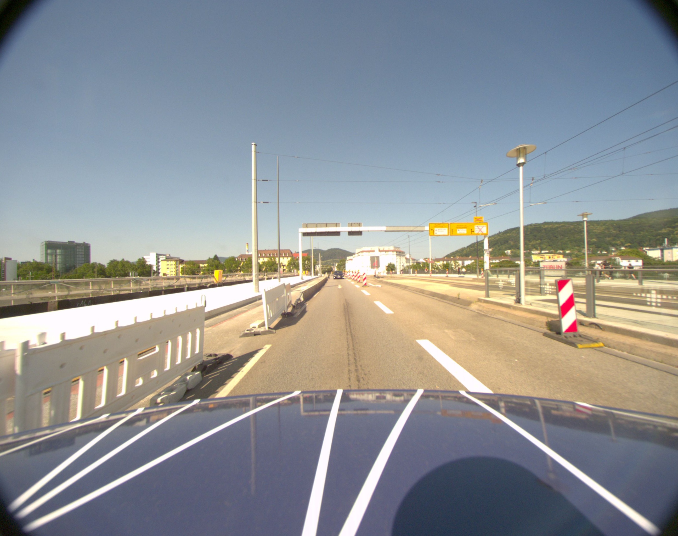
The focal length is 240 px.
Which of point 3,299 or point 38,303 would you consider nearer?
point 3,299

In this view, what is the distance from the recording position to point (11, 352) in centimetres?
471

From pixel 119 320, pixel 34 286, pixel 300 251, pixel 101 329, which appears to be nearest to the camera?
pixel 101 329

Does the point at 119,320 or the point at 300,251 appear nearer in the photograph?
the point at 119,320

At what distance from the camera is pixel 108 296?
36.2ft

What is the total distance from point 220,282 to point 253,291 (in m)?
5.90

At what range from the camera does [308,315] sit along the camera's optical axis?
8.77 meters

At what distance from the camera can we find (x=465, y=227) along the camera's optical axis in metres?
36.2

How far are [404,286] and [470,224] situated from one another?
80.9 feet

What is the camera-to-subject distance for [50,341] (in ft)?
17.6

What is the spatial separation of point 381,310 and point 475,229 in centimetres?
3379

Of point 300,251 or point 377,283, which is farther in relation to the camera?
point 300,251

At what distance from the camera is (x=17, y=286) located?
7949 mm

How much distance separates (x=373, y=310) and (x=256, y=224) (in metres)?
10.1

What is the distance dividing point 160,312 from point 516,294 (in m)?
12.1

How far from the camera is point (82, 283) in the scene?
9.95 m

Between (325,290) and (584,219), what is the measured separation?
17.9 meters

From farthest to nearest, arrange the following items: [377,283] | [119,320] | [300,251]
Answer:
[300,251]
[377,283]
[119,320]

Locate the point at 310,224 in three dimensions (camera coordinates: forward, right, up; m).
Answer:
(36.72, -4.53, 7.03)

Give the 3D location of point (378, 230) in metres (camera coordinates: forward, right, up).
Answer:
(36.13, 5.86, 6.03)

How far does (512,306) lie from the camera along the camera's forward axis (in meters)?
7.49

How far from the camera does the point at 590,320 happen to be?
4915 millimetres

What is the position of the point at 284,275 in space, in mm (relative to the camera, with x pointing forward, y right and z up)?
(48692, -11370, -1017)
